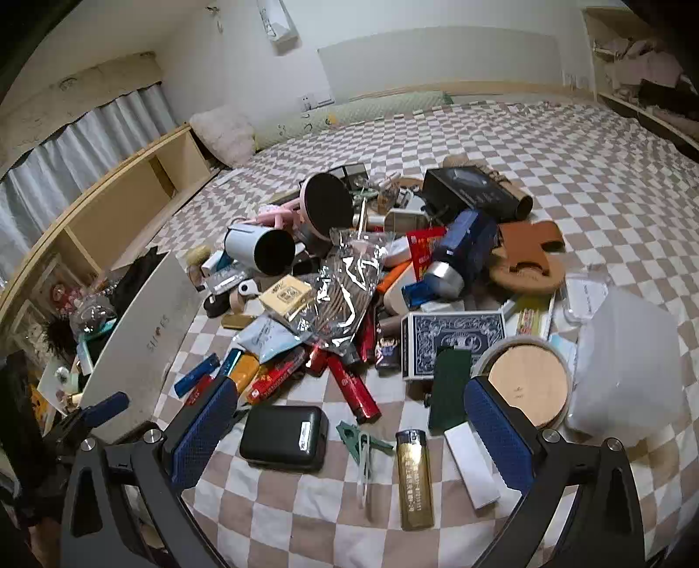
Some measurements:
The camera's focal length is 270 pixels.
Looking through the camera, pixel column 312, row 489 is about 17.8 cm away.
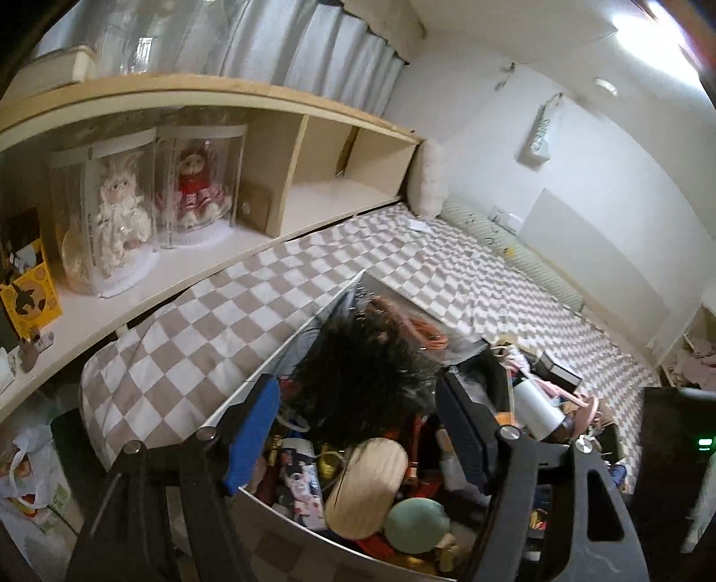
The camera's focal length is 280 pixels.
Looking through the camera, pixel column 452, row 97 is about 98.8 cm away.
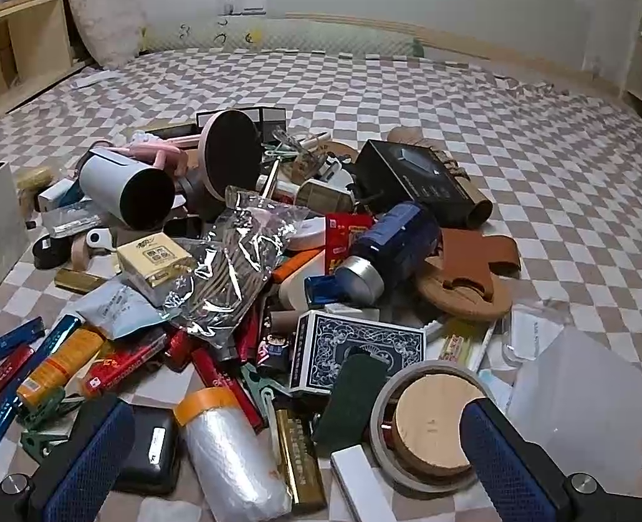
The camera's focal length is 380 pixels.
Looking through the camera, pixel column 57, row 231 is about 33.9 cm away.
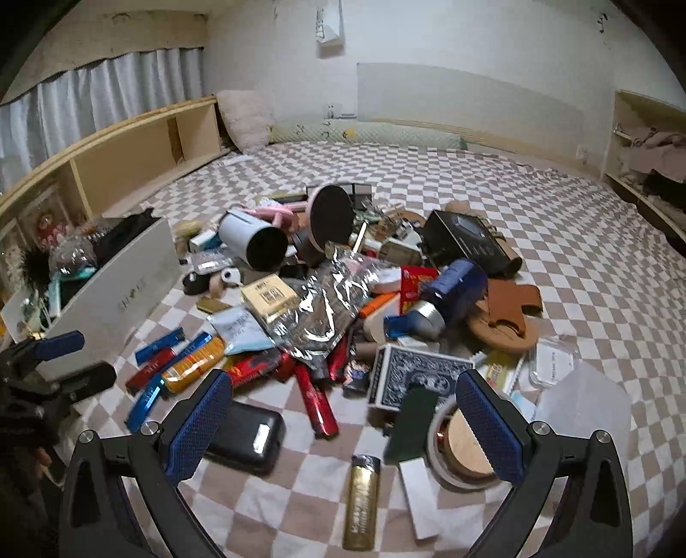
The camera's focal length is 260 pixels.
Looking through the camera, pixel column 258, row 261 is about 35.3 cm away.
